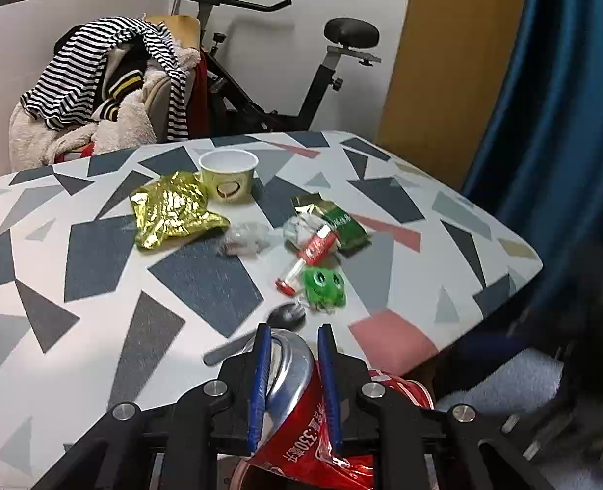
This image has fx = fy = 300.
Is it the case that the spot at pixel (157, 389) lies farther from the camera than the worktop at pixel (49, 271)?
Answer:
no
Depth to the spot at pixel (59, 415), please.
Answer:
15.4cm
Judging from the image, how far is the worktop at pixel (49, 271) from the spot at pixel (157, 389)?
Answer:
20.9cm
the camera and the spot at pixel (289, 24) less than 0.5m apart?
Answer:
no
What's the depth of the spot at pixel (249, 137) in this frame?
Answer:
64.5cm
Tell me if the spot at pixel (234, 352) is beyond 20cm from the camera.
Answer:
yes
